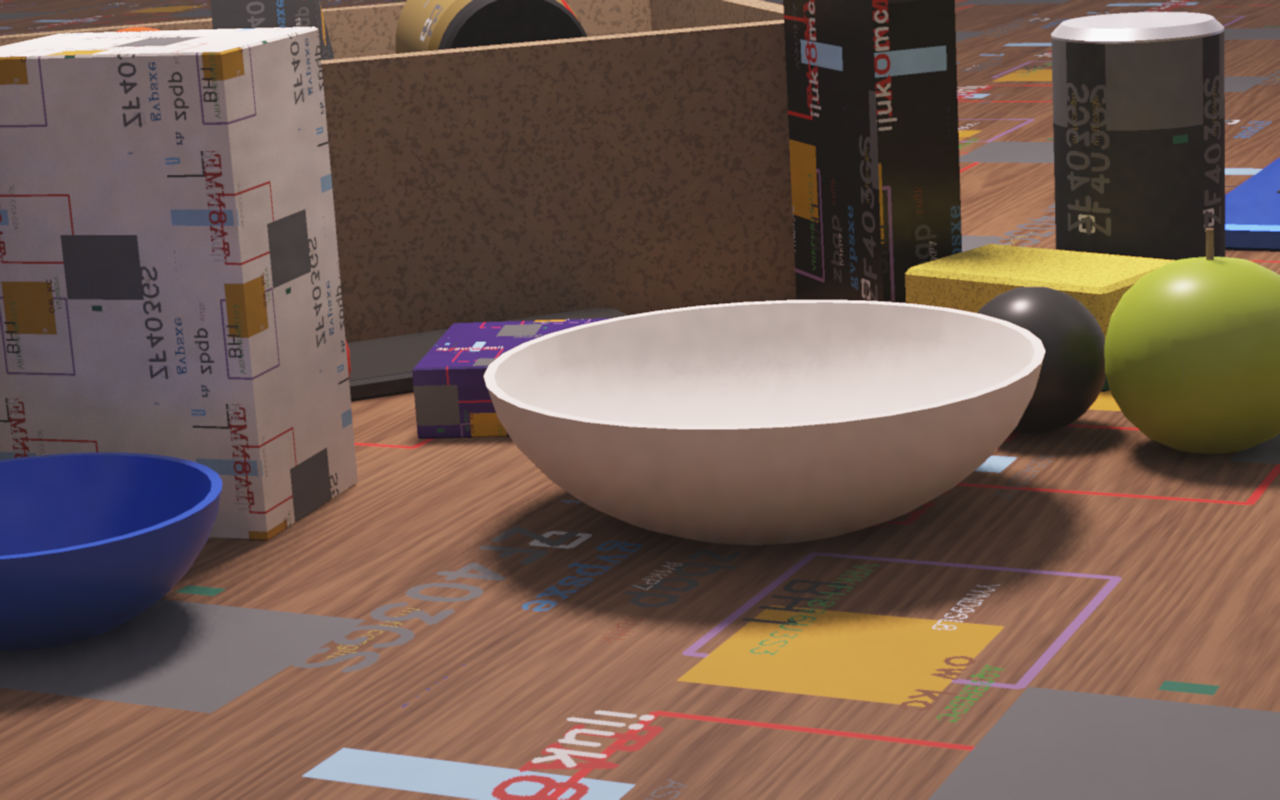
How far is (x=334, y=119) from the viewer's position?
1.057 metres

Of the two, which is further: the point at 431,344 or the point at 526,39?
the point at 526,39

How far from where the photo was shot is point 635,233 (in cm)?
110.3

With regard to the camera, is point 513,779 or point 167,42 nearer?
point 513,779

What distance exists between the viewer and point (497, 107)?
107.5 cm

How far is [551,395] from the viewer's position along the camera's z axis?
0.847 metres

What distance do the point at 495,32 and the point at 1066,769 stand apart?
0.618 metres

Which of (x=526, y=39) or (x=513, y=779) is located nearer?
(x=513, y=779)

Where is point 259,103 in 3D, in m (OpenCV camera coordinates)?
(-0.118, -0.092, 0.803)

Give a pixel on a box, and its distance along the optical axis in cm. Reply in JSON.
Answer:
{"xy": [176, 262], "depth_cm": 80.2}

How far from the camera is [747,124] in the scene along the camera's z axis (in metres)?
1.107

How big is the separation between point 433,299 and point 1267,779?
1.848 feet

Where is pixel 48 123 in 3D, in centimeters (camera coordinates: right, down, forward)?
(-18.3, -8.6, 80.5)

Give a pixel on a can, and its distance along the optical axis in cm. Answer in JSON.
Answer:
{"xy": [1139, 134], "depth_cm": 98.8}

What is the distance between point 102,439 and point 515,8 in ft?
1.255

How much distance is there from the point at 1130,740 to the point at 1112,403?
0.325 meters

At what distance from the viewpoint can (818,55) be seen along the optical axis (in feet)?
3.420

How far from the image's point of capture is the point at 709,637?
2.303ft

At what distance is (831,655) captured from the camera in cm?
68.2
